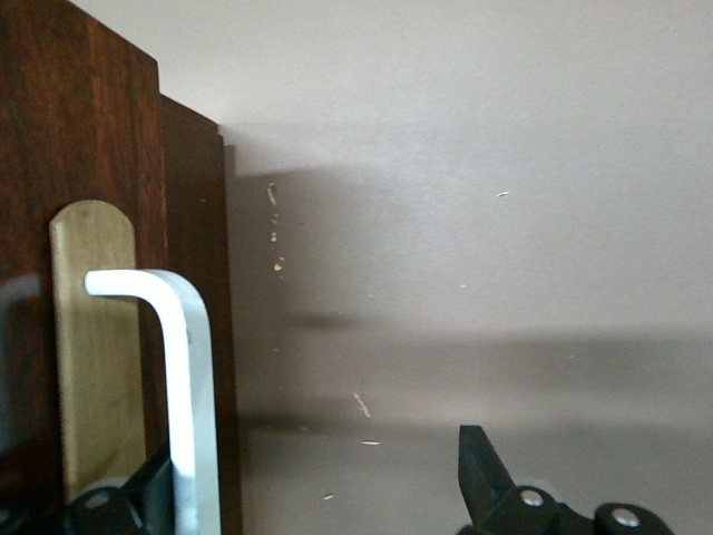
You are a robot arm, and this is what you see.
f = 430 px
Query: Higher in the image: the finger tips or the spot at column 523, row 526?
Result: the finger tips
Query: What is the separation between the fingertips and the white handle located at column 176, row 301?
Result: 79 mm
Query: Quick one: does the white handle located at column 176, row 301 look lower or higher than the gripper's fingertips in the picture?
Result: higher
